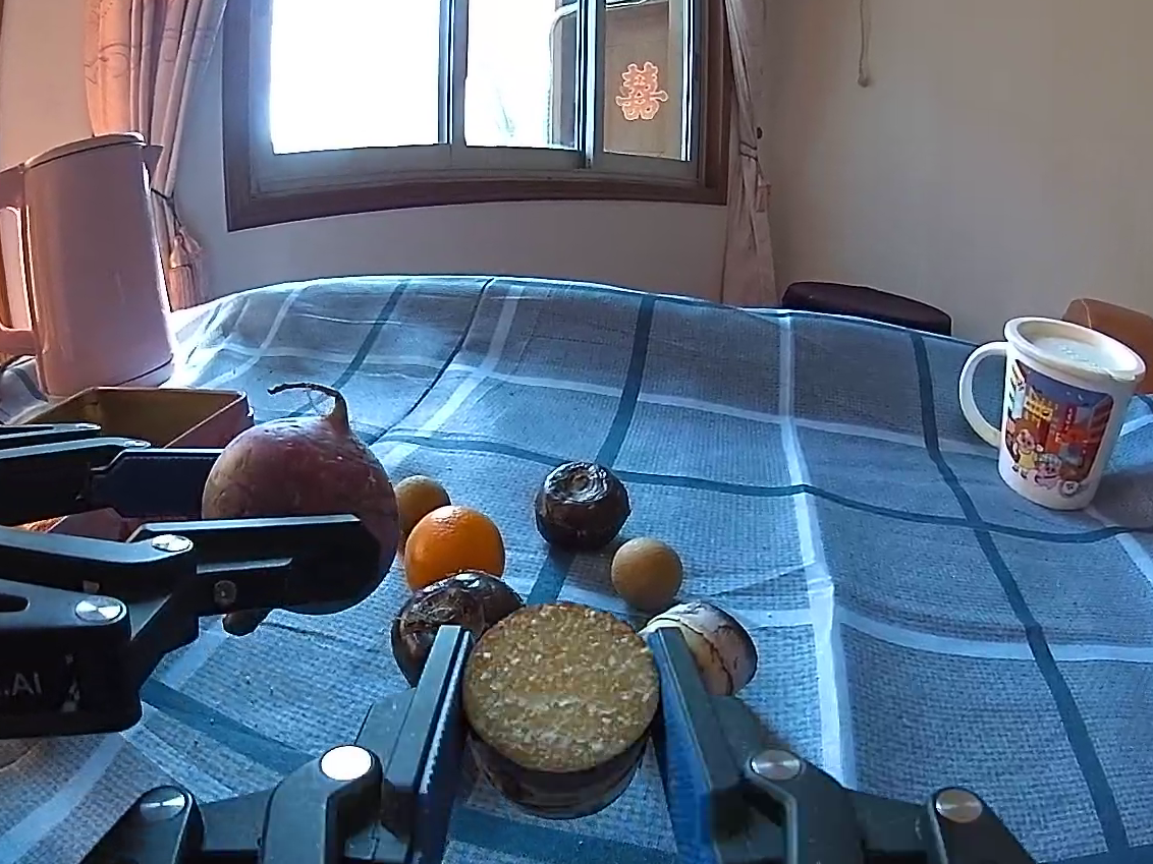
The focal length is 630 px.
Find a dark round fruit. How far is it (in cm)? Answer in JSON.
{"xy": [584, 504], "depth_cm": 25.4}
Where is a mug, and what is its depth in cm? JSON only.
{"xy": [1069, 381], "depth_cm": 25.4}
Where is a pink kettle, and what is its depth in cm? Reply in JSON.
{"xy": [91, 270], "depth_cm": 39.1}
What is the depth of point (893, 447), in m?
0.36
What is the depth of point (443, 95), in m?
1.37
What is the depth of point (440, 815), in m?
0.08
